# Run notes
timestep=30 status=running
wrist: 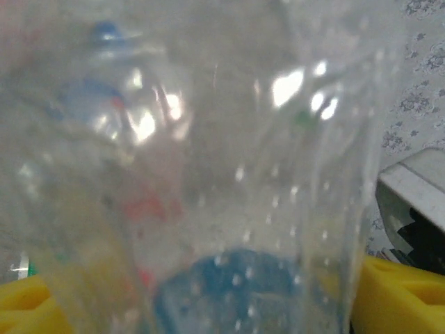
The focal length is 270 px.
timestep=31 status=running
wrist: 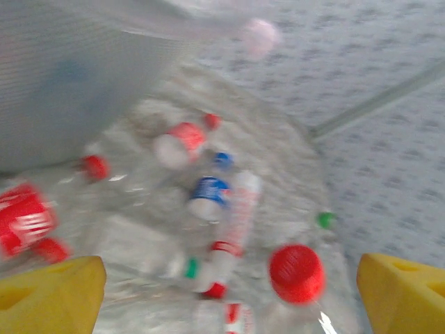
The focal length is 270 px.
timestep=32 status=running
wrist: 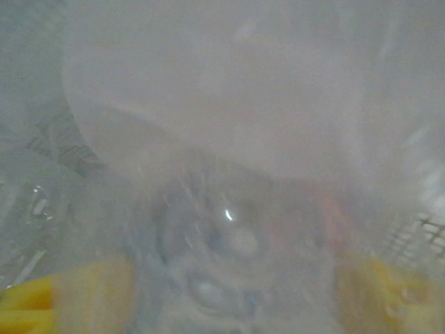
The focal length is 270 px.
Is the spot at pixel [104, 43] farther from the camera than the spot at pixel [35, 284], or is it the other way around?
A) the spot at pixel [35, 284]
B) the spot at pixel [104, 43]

B) the spot at pixel [104, 43]

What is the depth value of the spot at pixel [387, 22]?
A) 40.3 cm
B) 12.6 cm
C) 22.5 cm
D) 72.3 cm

A) 40.3 cm

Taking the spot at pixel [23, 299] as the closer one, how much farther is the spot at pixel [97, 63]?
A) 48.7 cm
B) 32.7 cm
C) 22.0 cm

C) 22.0 cm

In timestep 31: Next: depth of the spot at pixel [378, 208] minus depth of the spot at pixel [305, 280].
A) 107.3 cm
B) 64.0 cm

B) 64.0 cm

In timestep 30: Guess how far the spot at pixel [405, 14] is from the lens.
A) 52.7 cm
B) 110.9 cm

A) 52.7 cm

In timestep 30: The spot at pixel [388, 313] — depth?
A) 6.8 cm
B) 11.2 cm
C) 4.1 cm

A) 6.8 cm

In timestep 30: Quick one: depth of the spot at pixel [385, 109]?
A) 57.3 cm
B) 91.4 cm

A) 57.3 cm

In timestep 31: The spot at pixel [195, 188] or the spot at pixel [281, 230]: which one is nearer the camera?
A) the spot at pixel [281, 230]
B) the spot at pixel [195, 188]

B) the spot at pixel [195, 188]

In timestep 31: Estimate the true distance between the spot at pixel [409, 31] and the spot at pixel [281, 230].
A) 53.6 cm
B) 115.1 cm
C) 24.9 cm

A) 53.6 cm

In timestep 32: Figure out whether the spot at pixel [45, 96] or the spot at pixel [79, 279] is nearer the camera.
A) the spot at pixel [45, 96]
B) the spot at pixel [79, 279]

B) the spot at pixel [79, 279]

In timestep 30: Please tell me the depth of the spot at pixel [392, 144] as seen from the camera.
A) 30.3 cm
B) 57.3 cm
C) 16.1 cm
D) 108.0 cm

B) 57.3 cm

